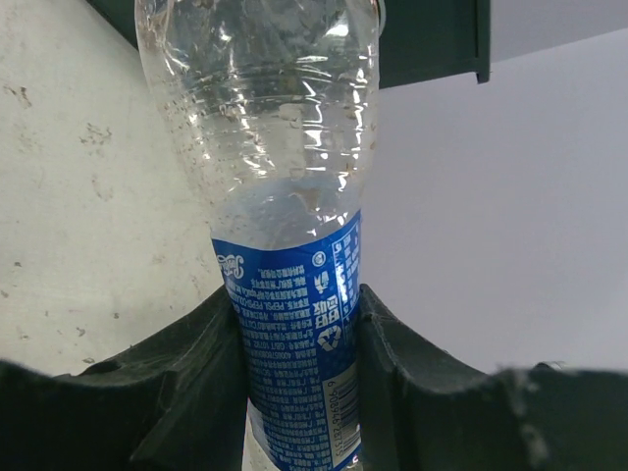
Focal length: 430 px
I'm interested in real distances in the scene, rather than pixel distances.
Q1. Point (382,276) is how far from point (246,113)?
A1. Around 765 mm.

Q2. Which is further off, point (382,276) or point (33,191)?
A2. Point (382,276).

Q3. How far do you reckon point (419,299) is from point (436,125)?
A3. Around 358 mm.

